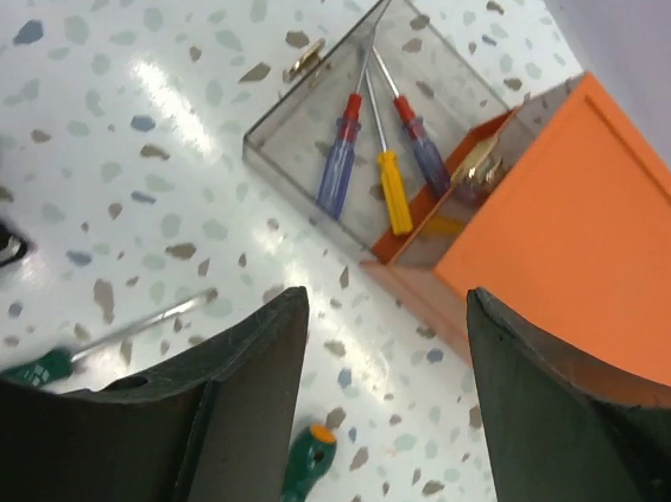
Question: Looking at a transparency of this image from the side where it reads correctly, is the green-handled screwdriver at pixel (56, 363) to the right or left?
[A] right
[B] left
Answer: [B] left

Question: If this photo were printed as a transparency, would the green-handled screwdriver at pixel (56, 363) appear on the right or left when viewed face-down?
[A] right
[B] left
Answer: [A] right

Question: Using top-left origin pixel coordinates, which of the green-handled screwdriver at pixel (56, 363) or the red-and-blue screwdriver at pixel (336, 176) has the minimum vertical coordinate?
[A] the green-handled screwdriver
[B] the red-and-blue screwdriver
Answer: [B] the red-and-blue screwdriver

